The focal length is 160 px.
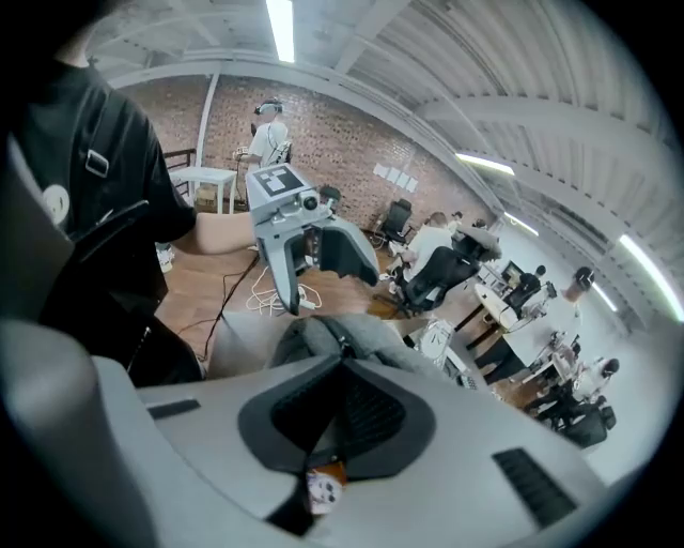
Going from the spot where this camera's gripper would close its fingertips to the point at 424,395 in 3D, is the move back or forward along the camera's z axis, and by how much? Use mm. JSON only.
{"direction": "back", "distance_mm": 39}

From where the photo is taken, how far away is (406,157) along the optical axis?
2848 millimetres

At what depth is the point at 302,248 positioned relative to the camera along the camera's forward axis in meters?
0.214

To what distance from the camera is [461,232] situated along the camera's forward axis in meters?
1.024

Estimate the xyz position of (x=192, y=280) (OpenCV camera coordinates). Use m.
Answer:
(-1.460, 0.091, 1.263)

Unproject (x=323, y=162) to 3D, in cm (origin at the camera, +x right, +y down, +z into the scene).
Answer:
(-32.8, -206.7, 269.4)

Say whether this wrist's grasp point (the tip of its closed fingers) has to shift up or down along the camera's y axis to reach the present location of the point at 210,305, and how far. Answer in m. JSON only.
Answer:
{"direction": "down", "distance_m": 0.247}

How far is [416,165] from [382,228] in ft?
5.393

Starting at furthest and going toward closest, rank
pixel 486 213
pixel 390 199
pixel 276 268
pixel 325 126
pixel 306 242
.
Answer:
pixel 486 213, pixel 390 199, pixel 325 126, pixel 306 242, pixel 276 268

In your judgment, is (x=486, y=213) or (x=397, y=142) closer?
(x=397, y=142)

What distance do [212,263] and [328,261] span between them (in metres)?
1.893

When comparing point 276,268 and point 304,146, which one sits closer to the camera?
point 276,268

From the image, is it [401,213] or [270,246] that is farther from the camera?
[401,213]

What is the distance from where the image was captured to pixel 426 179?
3189 mm

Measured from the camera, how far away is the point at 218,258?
159.6 centimetres

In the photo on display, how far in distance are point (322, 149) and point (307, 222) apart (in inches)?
126.78

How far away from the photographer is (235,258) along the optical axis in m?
1.702

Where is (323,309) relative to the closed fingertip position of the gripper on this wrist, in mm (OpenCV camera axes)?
(-178, 352, 1572)

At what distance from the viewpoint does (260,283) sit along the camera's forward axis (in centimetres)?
162.9

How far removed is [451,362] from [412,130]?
379.5 centimetres

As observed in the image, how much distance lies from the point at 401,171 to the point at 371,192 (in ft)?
2.639

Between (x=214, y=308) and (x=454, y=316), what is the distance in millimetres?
3453

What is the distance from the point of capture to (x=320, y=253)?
0.222 meters

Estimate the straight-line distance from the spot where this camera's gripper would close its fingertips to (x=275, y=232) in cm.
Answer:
13.7

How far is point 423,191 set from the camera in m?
3.369

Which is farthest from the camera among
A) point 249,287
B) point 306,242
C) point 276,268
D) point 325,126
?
point 325,126

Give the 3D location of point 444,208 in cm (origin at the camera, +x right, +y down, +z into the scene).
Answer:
(278.2, -171.1, 374.4)
